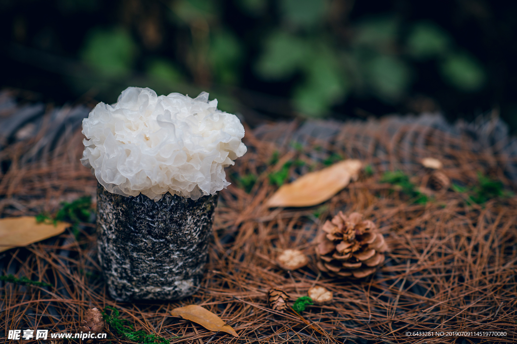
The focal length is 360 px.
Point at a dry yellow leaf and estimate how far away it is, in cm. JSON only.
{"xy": [317, 185], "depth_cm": 37.6}
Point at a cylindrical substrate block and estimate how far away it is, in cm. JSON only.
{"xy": [152, 243], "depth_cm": 25.8}
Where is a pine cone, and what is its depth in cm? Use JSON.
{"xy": [350, 246], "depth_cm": 28.6}
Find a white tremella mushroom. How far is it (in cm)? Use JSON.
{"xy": [161, 145], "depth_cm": 22.7}
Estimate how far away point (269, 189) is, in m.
0.386
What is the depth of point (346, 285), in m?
0.293
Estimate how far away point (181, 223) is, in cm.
25.6
